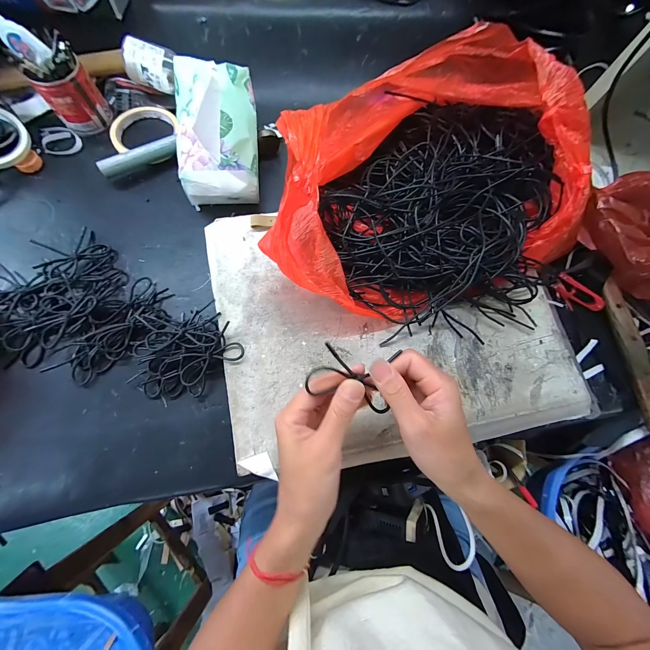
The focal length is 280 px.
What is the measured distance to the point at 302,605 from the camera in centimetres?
23.3

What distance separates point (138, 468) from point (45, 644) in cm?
44.5

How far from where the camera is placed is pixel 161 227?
0.369 metres

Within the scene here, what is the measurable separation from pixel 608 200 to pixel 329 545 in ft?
1.722

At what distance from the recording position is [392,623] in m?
0.218

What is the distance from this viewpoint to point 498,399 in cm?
31.3

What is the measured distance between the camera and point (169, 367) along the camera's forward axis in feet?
0.997

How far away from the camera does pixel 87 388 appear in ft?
1.011

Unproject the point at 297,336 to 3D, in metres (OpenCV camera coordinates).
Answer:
(-0.031, 0.013, 0.317)

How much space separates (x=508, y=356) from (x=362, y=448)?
8.00 inches

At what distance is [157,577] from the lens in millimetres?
824

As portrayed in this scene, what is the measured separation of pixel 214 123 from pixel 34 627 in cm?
78.6

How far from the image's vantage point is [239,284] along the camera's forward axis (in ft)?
1.074

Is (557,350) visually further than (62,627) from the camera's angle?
No

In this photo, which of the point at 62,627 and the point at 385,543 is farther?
the point at 62,627

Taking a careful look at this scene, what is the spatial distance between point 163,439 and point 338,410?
21.2 cm

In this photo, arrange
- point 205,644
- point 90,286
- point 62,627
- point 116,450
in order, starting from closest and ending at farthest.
point 205,644 → point 116,450 → point 90,286 → point 62,627

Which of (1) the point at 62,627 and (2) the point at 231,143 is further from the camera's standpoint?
(1) the point at 62,627

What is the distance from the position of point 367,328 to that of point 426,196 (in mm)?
169

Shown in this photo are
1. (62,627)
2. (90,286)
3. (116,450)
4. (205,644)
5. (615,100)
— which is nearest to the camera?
(205,644)

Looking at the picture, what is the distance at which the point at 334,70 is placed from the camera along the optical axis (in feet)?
1.454

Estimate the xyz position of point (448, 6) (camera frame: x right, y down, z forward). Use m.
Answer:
(0.194, -0.499, 0.438)

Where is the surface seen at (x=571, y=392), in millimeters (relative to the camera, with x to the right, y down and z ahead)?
(283, 77, 321)
